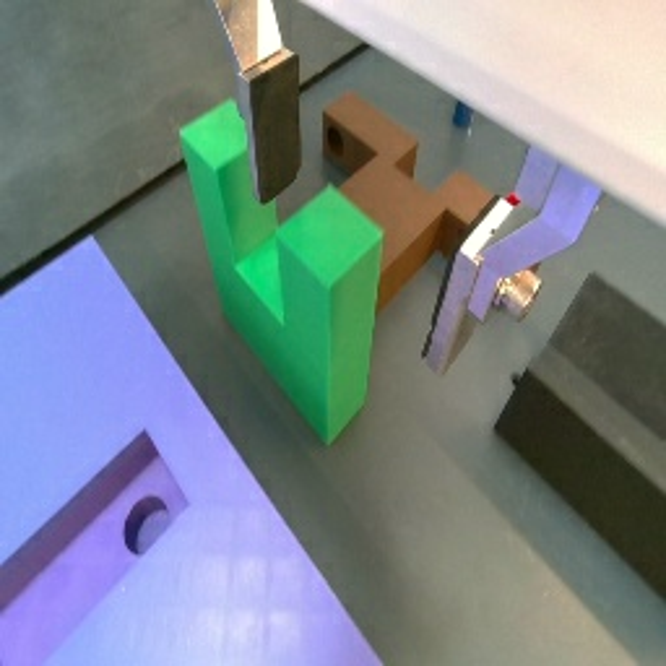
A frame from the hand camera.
Q: camera distance: the spot at pixel column 292, row 212 less than the spot at pixel column 357, row 477? Return a boolean.
A: False
Q: i need the depth for the spot at pixel column 365, row 84
In centimetres, please. No need to be exact. Leave out the unit.
A: 39
Q: Determine whether the spot at pixel column 420, row 321 or the spot at pixel column 545, row 568 is closer to the camera.
A: spot at pixel column 545, row 568
Q: In this picture, how far from the camera is the spot at pixel column 495, row 295? In centimetres, please. No need to be exact. Leave out the unit.
A: 11
Q: Give me the depth of the spot at pixel column 412, row 594. In centimetres, please. No need to be exact. Leave out the unit.
A: 19
Q: Judging from the image, how far is the spot at pixel column 365, row 84 from the spot at pixel column 357, row 477? In centimetres, please. No need to be exact. Leave out the unit.
A: 30
